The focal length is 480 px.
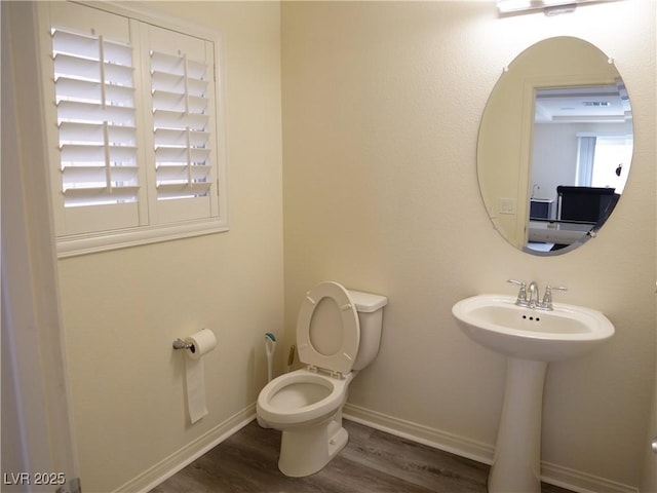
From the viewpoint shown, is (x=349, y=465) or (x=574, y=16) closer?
(x=574, y=16)

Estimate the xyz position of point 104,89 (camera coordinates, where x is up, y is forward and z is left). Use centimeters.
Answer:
(61, 185, 87)

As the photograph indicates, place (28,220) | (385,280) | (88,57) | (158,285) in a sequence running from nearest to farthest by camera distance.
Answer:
(28,220)
(88,57)
(158,285)
(385,280)

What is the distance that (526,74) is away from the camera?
6.99 ft

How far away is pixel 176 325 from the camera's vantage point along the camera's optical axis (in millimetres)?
2291

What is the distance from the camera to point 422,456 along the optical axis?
2.47 m

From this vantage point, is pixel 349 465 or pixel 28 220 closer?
pixel 28 220

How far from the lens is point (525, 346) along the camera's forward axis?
1.80 m

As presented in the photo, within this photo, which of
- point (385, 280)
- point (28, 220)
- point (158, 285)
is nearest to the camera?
point (28, 220)

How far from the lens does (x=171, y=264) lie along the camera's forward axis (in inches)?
88.3

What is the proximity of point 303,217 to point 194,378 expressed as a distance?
3.59 feet

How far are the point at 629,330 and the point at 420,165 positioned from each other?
119 cm

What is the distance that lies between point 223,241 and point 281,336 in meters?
0.83

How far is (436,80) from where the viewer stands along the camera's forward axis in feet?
7.64

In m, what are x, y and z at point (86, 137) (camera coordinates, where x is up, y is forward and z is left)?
(0.42, 1.82, 0.92)

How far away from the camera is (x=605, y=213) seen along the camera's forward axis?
2.03 meters

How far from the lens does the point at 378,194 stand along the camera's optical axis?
2.57 metres

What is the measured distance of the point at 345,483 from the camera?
7.47 ft

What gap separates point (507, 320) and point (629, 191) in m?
0.74

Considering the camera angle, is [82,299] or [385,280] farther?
[385,280]

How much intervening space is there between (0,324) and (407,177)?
2.10 metres

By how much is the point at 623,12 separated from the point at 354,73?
1.23 meters

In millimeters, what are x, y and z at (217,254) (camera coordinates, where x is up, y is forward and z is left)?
(-40, 2486, 581)
